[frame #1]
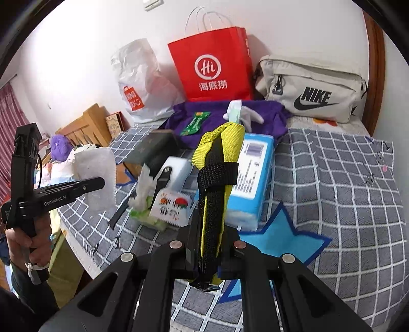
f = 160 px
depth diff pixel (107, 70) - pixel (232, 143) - 51.9 cm
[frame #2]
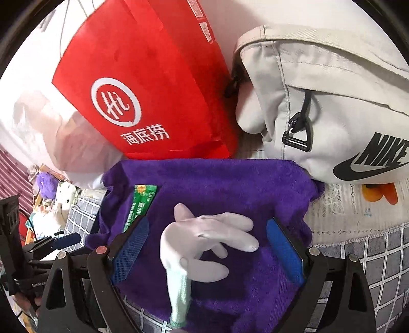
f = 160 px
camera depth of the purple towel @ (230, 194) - 20.5 cm
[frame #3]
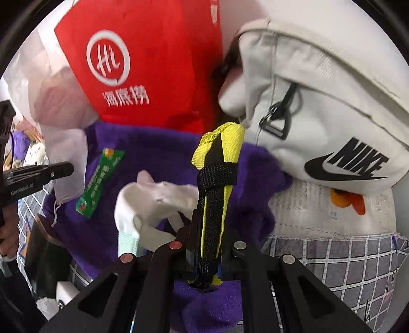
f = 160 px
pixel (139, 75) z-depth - 14.7 cm
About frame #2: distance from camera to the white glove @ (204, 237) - 13.7 cm
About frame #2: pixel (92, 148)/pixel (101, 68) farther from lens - Pixel (92, 148)
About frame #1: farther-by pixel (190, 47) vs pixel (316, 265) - 21.5 cm
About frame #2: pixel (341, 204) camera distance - 14.5 cm
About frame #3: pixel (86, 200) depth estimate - 19.4 cm
